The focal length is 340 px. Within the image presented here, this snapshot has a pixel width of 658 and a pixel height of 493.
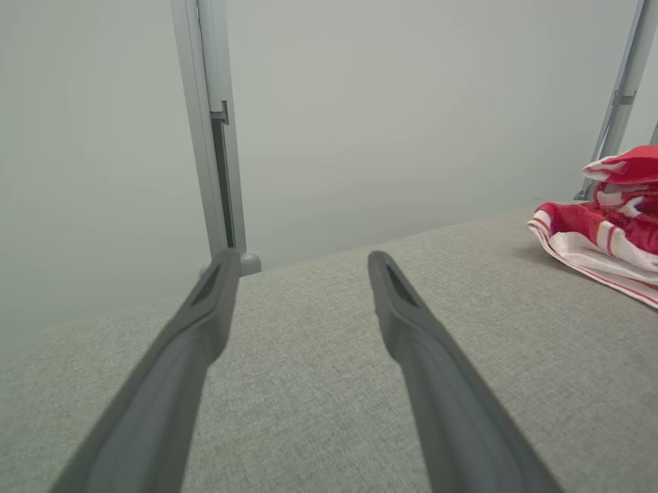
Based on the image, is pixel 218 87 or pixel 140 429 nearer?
pixel 140 429

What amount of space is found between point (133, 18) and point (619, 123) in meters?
1.243

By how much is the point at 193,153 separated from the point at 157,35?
0.532 ft

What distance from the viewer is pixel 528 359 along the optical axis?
8.39 inches

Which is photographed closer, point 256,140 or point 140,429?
point 140,429

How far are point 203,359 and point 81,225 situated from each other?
0.526 meters

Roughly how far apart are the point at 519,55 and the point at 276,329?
79.1cm

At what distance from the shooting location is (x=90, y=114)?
422mm

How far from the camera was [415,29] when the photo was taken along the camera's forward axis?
1.889ft

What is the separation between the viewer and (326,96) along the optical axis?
559 mm

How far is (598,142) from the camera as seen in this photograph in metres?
0.966

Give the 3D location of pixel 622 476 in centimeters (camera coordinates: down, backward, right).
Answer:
(10.4, -15.1, 13.2)

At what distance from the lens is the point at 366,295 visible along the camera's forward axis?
11.13 inches

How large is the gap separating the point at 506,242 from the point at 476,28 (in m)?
0.495

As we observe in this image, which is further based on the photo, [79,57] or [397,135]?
[397,135]

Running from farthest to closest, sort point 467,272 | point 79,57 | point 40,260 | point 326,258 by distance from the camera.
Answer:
point 40,260 → point 79,57 → point 326,258 → point 467,272

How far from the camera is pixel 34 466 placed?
0.509ft

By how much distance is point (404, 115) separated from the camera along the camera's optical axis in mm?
642

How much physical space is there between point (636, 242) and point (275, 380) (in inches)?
13.03

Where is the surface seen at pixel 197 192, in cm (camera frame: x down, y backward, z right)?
(-8.9, -53.2, -21.5)

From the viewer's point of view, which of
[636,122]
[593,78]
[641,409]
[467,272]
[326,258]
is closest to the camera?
[641,409]

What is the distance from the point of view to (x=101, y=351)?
23.3cm

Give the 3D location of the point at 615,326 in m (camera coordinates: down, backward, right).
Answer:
(0.057, -0.239, 0.201)
